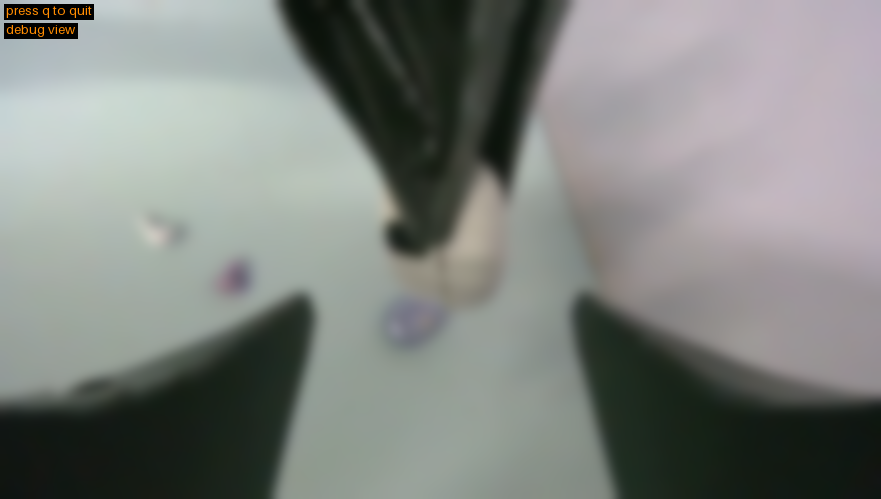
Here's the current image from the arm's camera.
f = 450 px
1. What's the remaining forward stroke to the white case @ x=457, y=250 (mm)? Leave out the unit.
5
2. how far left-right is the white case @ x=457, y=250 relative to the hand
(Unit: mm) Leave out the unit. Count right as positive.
5
